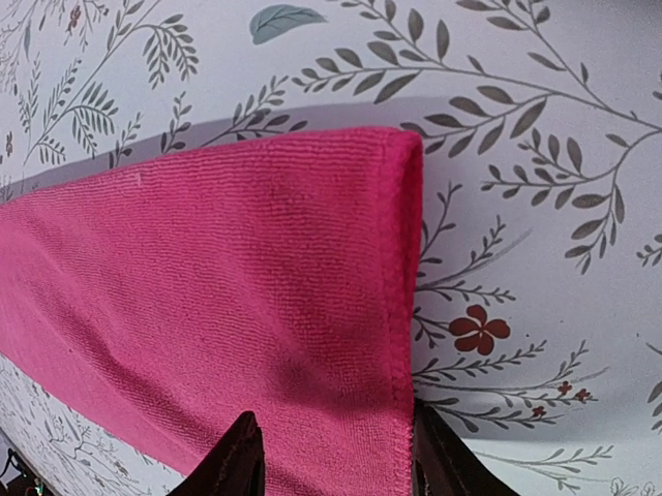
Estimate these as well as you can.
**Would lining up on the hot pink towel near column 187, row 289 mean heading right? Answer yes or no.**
No

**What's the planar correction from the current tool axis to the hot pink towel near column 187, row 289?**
0.048 metres to the left; 0.029 metres up

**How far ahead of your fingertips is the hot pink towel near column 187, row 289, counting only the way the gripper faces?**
0.028 metres

